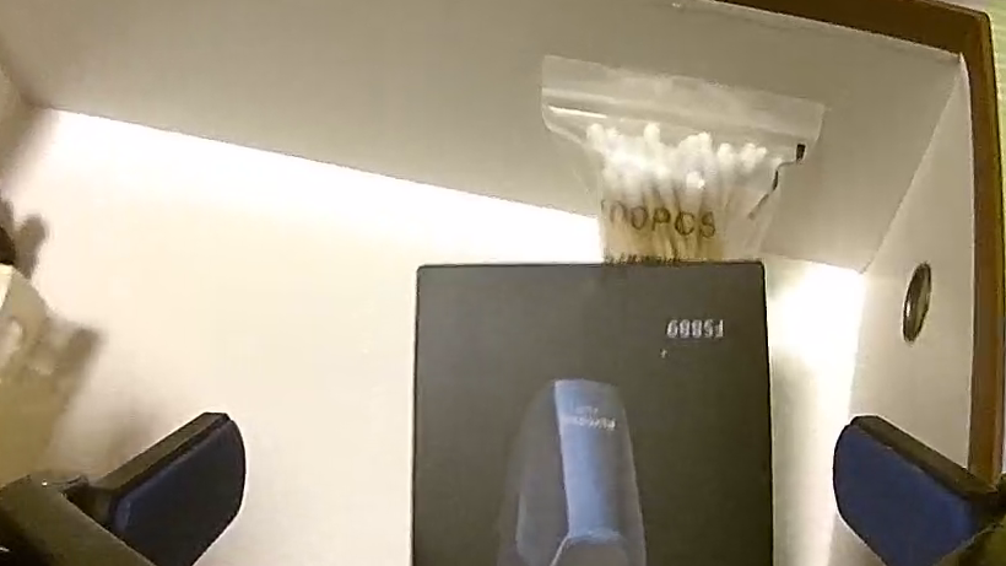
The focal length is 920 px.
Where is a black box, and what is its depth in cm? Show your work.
Position in the image: (593, 431)
Opposite edges: (414, 471), (771, 468)
Size in pixels = √((771 - 414)² + (471 - 468)²) = 357 px
True size ≈ 7.7 cm
Depth = focal length · true size / size in pixels = 920 · 7.7 / 357 = 19.8 cm
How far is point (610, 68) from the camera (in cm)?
23.7
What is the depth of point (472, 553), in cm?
18.7
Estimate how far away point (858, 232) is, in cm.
26.5
